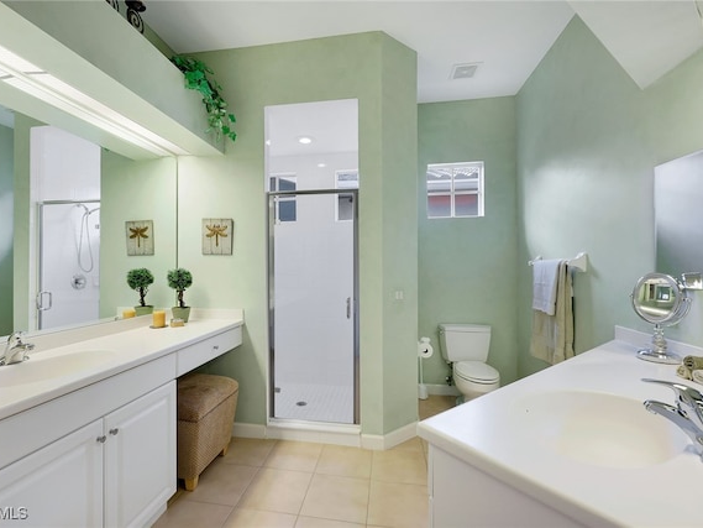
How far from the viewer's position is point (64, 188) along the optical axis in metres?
1.63

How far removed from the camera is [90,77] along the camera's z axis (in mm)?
1325

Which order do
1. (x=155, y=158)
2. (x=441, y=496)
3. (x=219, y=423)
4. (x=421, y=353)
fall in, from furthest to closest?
(x=421, y=353), (x=155, y=158), (x=219, y=423), (x=441, y=496)

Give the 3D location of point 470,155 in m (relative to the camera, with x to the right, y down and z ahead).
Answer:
(1.10, -1.01, 3.00)

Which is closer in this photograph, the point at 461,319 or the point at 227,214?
the point at 227,214

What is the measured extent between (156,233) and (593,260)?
284 cm

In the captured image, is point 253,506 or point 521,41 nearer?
point 253,506

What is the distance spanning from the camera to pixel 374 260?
2174mm

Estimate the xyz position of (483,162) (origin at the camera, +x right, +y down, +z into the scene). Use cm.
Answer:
(122, -94, 300)

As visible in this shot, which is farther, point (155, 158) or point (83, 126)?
point (155, 158)

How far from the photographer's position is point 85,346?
1.54m

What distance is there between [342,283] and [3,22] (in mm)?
2128

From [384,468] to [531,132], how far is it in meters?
2.71

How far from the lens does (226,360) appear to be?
228 cm

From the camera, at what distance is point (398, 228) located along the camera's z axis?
7.36 ft

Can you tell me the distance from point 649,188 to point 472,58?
1562 mm

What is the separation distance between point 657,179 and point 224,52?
2.70 m

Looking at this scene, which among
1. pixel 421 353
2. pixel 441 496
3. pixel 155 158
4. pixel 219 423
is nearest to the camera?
pixel 441 496

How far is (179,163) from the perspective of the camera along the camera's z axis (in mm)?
2321

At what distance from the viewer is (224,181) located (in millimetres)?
2291

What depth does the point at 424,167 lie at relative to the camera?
10.0 ft

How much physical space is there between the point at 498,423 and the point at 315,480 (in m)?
1.48

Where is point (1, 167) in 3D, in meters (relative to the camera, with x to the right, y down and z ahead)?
(-1.52, -0.42, 1.30)
